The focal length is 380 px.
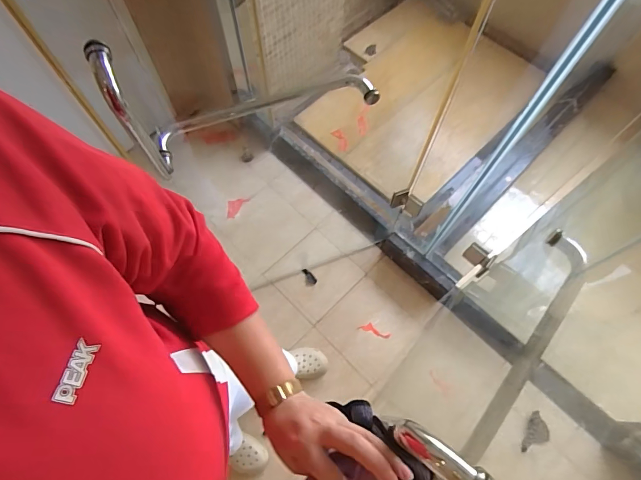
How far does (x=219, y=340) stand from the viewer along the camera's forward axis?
0.436m

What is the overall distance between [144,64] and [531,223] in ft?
5.204

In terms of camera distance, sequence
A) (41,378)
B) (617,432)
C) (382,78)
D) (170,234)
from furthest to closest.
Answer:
(382,78), (617,432), (170,234), (41,378)

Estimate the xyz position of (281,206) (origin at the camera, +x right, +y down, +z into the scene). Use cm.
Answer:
(-14.8, -12.7, 143.8)

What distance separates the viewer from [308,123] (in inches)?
57.92

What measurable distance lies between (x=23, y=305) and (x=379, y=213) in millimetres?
1274

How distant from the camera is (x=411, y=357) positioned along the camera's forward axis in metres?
1.323

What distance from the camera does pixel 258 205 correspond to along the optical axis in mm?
1446

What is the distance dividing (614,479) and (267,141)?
161.6cm

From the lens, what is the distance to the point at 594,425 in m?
1.231

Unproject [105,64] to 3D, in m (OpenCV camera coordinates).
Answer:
(-0.272, -0.221, 0.484)

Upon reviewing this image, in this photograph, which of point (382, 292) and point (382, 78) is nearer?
point (382, 292)

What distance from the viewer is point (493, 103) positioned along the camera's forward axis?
1.495 m

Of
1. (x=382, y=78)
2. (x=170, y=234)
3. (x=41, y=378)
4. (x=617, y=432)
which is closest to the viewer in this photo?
(x=41, y=378)

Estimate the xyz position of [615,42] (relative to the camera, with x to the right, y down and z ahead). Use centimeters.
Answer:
(126.9, -85.1, 164.5)

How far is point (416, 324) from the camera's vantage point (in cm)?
134.9

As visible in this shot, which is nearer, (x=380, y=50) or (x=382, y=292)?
(x=382, y=292)

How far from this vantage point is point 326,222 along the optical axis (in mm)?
1424

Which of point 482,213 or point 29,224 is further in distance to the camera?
point 482,213

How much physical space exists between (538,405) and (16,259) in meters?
1.480

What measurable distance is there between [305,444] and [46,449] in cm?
22.6

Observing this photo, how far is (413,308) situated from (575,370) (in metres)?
0.756

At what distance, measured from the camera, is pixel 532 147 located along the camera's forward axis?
149.4cm
